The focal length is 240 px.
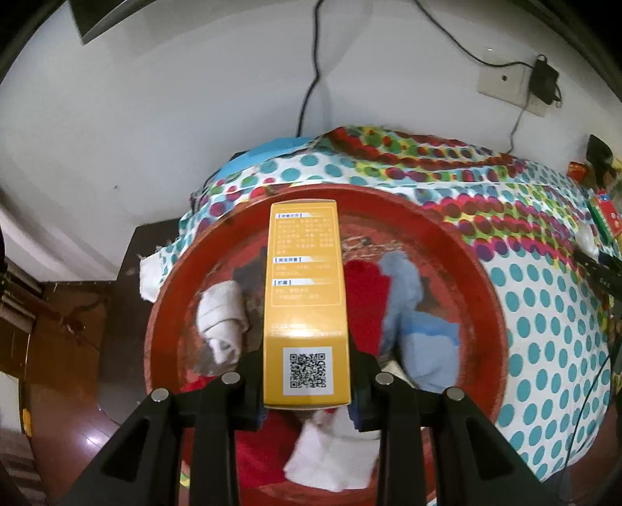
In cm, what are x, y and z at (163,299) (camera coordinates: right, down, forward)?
(-14.0, 3.1, 20.2)

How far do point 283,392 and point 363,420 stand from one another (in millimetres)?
28

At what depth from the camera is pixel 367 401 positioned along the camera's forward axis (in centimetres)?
6.9

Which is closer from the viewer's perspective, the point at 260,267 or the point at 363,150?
the point at 260,267

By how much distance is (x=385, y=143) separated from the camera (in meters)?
0.310

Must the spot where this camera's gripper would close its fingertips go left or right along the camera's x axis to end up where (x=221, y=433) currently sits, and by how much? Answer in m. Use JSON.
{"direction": "left", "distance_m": 0.023}

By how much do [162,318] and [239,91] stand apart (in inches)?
12.48

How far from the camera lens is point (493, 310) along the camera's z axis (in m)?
0.159

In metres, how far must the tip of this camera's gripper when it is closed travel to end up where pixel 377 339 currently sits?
0.052

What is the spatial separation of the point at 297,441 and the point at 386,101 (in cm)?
41.6

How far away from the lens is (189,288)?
0.232 meters

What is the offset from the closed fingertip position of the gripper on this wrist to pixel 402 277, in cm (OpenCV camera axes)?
(7.3, -2.8, 4.1)

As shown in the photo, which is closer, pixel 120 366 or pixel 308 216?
pixel 308 216

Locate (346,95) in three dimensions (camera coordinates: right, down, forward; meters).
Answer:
(0.058, -0.250, 0.276)

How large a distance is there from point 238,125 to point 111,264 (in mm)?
844

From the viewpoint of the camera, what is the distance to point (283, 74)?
24.7 cm

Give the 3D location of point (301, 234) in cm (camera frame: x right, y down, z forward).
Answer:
(-0.2, -1.4, 9.8)

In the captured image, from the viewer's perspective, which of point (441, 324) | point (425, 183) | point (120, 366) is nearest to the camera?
point (441, 324)

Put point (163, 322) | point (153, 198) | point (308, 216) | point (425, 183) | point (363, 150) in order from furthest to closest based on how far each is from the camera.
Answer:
point (153, 198), point (363, 150), point (425, 183), point (163, 322), point (308, 216)

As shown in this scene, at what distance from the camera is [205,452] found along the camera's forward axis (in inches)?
1.70

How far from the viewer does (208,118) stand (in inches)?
11.90

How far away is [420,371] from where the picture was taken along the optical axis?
143mm

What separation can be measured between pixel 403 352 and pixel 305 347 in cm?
11.3

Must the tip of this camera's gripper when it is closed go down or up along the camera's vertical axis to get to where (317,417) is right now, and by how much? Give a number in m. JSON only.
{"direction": "down", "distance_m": 0.074}

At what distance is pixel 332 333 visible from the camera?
81mm

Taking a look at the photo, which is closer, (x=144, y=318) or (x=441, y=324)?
(x=441, y=324)

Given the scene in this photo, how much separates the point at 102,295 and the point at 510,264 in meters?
1.554
